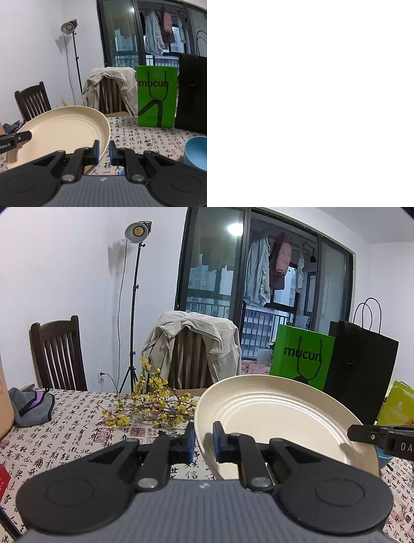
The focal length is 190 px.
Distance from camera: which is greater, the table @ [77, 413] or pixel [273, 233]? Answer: pixel [273, 233]
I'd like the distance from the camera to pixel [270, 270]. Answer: ~239cm
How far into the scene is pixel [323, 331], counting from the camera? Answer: ~231cm
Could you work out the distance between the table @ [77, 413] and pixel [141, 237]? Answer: ~144cm
